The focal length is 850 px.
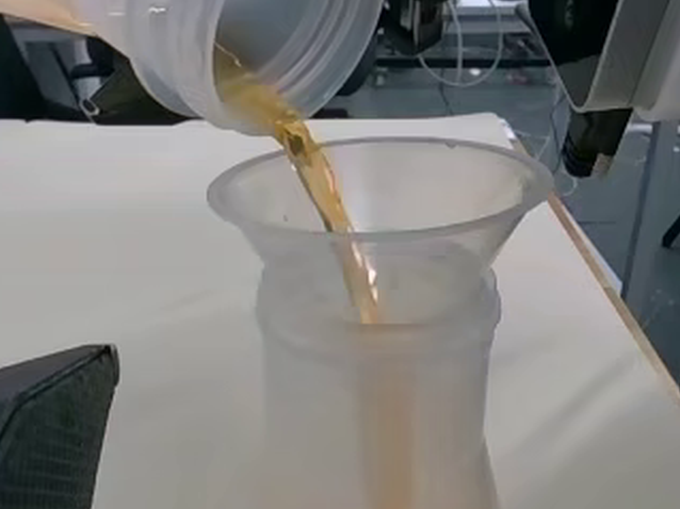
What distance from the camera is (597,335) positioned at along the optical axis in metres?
0.363

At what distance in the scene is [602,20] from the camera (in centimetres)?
14.7

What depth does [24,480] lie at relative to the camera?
0.071 metres

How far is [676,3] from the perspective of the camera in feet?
0.449

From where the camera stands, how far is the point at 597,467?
0.276m

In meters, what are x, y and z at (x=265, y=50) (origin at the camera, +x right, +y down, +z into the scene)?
(-0.014, -0.038, 0.160)

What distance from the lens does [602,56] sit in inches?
5.87

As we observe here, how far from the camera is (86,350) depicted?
0.316ft

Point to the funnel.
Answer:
(376,207)

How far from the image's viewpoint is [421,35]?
0.178m

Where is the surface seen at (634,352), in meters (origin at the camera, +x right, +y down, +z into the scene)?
(0.124, 0.041, 0.349)
